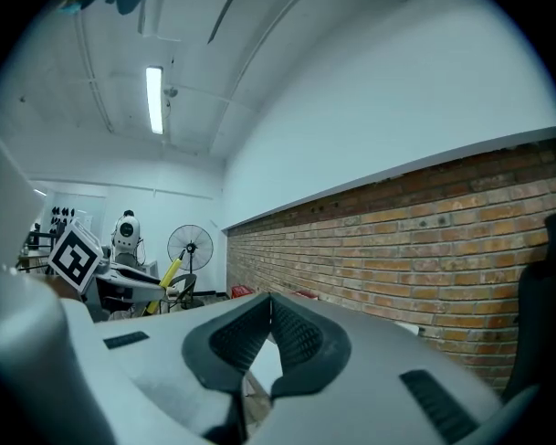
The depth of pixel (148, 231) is 6 feet.
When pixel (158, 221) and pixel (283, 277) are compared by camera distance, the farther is pixel (158, 221).
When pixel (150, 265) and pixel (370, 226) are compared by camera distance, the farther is pixel (150, 265).
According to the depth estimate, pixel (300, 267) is 3 feet from the camera.
